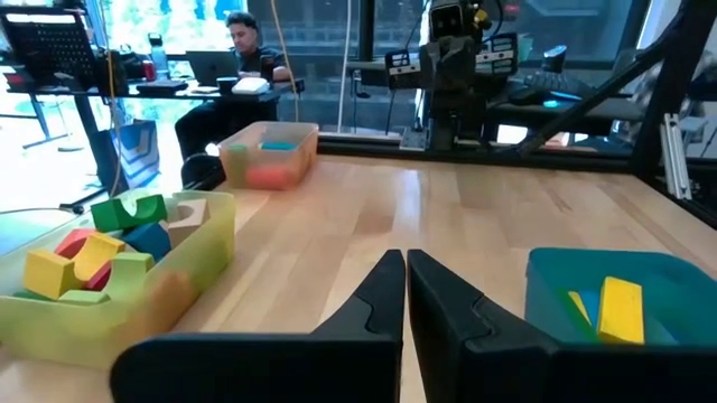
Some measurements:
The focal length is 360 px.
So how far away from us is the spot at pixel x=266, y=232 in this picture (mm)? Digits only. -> 454
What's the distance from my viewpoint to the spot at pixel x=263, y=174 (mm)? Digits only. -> 558
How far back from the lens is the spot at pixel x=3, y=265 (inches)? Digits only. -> 10.8
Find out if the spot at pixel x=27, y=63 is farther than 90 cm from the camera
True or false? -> true
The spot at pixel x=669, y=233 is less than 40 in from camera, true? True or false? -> true
